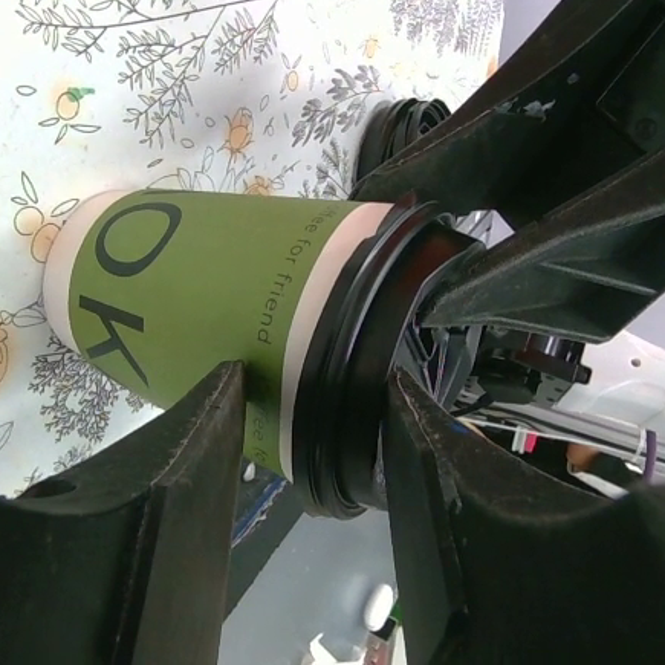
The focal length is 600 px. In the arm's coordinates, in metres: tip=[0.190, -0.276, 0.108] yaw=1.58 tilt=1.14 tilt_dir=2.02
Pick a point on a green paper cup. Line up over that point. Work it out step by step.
Green paper cup: at (170, 283)
Spot straight below the gripper: (73, 304)
Offset right in the image: about -0.002 m
Offset up in the image: about 0.018 m
Image right, in the arm's axes = (cos(yaw), sin(yaw)) = (cos(1.58), sin(1.58)) = (-0.009, 1.000)
Image up, in the arm's axes = (-sin(yaw), cos(yaw)) = (-1.000, -0.009)
Move = offset right * image right + offset up * image up = -0.002 * (-0.009, 1.000) + 0.018 * (-1.000, -0.009) = (-0.018, -0.002) m
Target = tip + move = (0.190, -0.276) + (-0.018, -0.002) = (0.172, -0.278) m
Length of the move = sqrt((-0.018)^2 + (-0.002)^2) = 0.018 m
Lined up already (within 0.02 m)? 0.018 < 0.02, so yes
